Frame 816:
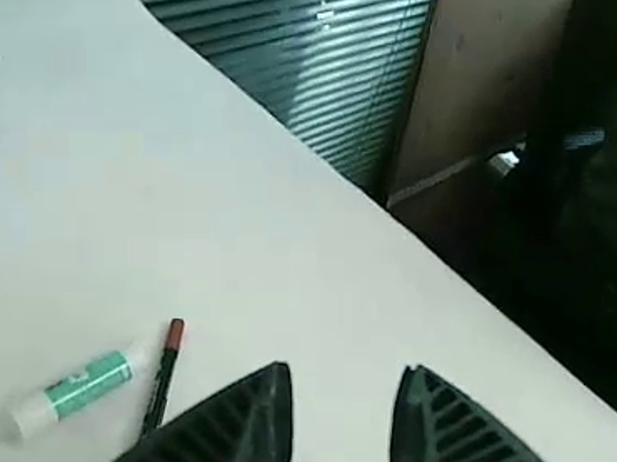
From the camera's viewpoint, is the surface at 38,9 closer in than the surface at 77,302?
No

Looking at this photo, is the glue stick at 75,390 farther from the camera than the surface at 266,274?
No

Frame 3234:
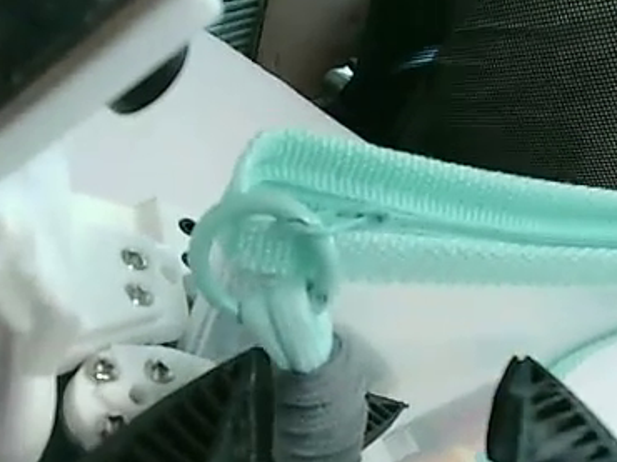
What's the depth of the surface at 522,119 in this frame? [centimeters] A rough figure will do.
71

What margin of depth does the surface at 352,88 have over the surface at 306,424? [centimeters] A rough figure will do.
72

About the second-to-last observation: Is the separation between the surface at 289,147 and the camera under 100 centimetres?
Yes

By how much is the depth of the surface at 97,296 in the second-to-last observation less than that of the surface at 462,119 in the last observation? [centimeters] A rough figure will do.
30

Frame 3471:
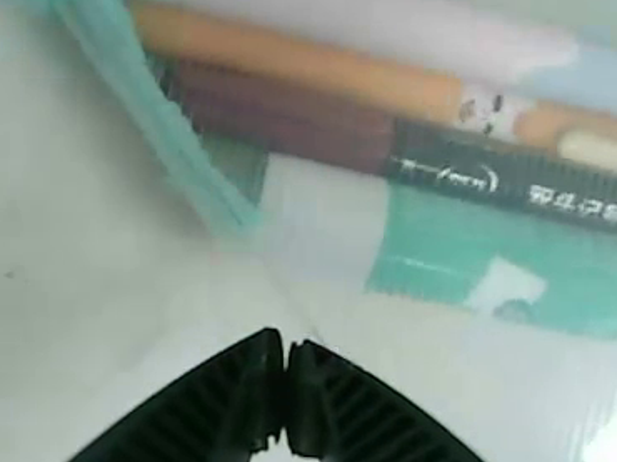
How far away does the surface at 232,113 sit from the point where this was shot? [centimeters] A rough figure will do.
14

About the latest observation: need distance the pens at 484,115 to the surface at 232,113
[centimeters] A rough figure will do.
5

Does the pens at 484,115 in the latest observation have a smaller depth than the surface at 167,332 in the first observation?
Yes

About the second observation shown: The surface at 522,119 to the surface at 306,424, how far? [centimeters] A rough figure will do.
63

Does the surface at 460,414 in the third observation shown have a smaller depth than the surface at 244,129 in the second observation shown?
Yes

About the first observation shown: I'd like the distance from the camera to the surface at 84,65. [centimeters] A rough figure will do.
60

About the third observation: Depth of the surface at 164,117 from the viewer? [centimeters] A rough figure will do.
13

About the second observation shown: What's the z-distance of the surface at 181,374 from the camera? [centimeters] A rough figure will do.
14

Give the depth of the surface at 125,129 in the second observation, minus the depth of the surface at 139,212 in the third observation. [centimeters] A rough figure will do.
31

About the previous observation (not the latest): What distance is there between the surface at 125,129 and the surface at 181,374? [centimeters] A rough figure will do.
34

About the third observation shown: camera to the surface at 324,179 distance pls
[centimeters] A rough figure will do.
14

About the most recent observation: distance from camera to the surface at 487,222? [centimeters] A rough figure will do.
15

